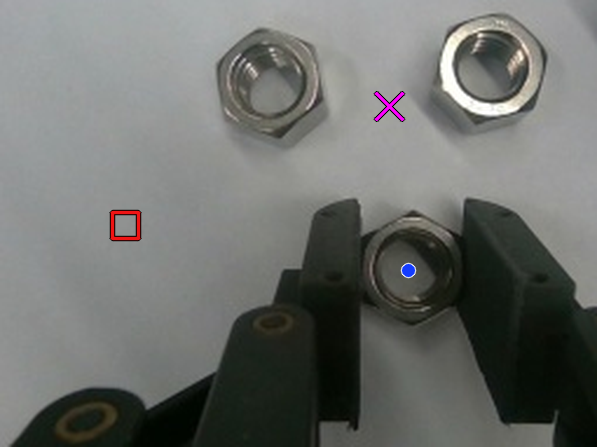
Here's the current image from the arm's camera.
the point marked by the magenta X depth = 11cm
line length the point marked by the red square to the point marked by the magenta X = 6cm
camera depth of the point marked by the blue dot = 11cm
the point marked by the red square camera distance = 12cm
